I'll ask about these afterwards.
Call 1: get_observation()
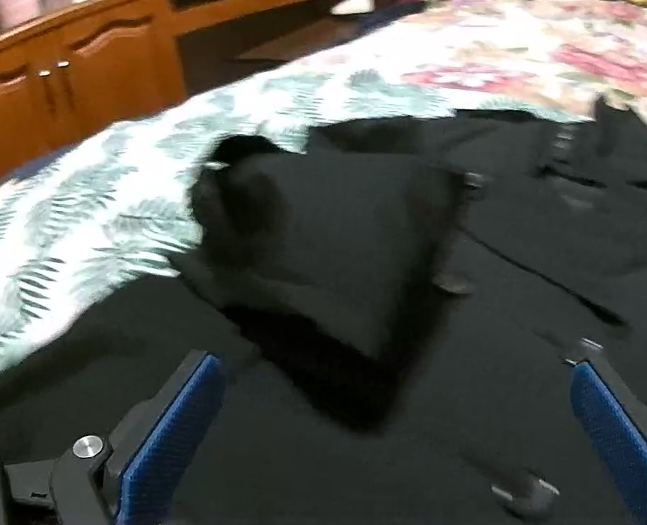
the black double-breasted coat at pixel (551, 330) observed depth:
22.0 cm.
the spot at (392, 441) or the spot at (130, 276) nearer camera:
The spot at (392, 441).
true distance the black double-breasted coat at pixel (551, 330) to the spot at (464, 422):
8.2 cm.
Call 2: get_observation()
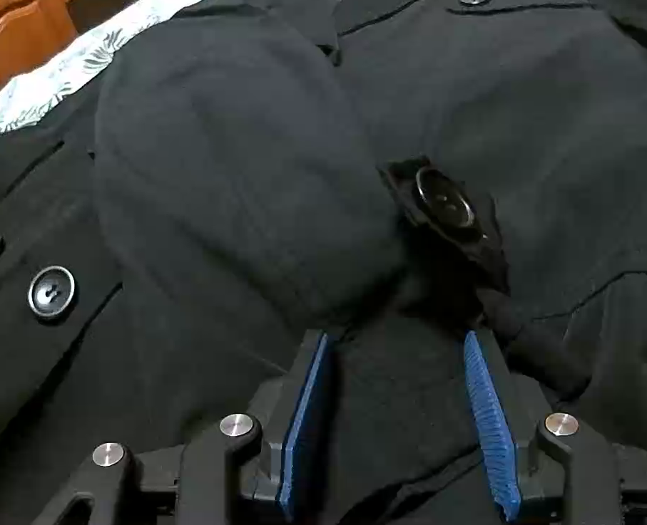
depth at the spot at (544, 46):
18.9 cm.
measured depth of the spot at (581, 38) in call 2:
18.3 cm.
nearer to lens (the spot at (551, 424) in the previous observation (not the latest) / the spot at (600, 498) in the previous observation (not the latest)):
The spot at (600, 498) in the previous observation (not the latest).
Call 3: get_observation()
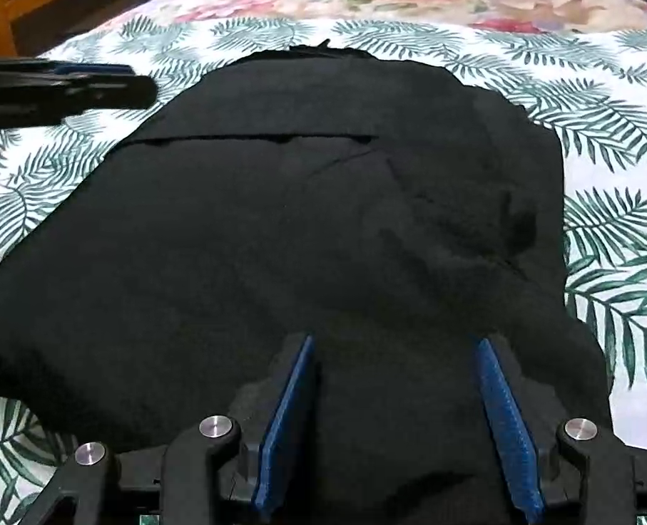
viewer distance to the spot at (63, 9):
122.1 cm.
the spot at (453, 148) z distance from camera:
18.4 cm.
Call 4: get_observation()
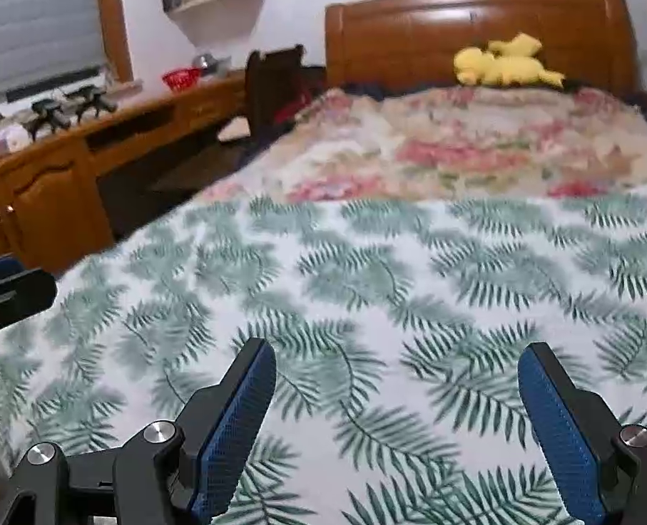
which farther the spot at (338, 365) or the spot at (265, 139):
The spot at (265, 139).
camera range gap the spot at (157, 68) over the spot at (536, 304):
160.7 cm.
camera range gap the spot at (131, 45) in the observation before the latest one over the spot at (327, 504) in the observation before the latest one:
51.0 cm.
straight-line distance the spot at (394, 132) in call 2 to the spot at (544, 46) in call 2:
10.4 cm.
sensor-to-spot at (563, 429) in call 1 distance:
16.9 cm.
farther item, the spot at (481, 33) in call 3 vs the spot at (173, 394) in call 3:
The spot at (481, 33) in call 3.
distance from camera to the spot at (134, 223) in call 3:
17.6 cm.
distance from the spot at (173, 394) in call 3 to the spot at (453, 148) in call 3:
15.0 cm.
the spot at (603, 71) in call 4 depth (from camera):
154.0 cm.
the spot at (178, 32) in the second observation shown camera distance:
35.0 cm.
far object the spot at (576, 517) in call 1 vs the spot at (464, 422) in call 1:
The spot at (464, 422) in call 1.
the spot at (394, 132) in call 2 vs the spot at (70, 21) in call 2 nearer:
The spot at (394, 132) in call 2.
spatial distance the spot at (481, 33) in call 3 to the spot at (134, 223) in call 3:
54.5 cm.
